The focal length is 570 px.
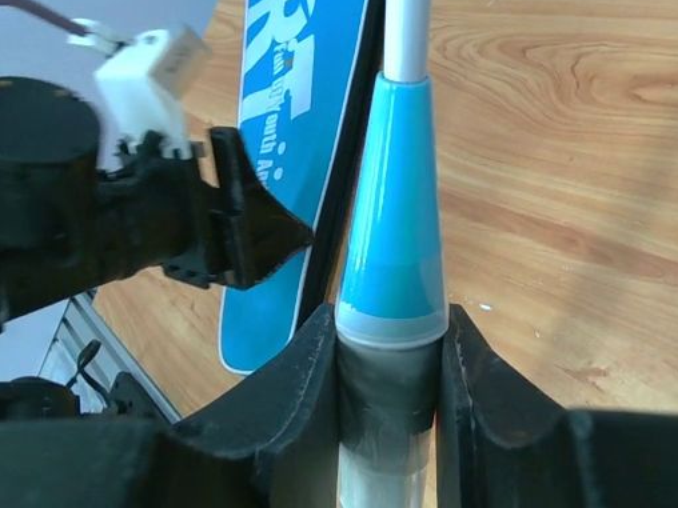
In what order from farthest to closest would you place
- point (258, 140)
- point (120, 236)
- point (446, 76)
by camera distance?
point (258, 140)
point (446, 76)
point (120, 236)

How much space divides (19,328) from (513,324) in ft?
2.188

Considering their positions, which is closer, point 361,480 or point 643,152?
point 361,480

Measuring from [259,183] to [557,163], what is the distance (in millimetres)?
182

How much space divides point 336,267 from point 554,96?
0.646 ft

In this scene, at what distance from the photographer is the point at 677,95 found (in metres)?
0.287

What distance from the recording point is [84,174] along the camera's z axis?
26.7cm

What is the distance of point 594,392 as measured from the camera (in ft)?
0.924

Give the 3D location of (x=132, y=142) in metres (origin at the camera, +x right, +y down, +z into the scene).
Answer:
(-0.125, -0.069, 0.360)

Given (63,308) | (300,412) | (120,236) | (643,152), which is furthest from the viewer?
(63,308)

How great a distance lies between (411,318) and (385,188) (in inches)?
0.99

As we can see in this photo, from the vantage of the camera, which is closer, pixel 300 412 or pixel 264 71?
pixel 300 412

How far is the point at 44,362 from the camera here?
0.789m

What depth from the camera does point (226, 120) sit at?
616 mm

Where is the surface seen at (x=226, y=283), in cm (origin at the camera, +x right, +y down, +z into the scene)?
(-6.9, 1.8, 36.6)

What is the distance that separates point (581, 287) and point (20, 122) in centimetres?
28.1

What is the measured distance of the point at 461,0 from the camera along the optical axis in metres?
0.418

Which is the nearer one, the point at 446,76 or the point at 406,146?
the point at 406,146

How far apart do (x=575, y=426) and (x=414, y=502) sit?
105mm

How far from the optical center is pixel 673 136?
0.283 metres

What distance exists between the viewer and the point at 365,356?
111 mm

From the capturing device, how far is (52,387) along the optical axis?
0.483m

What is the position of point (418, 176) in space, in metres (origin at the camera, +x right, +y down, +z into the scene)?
(0.014, -0.013, 0.097)
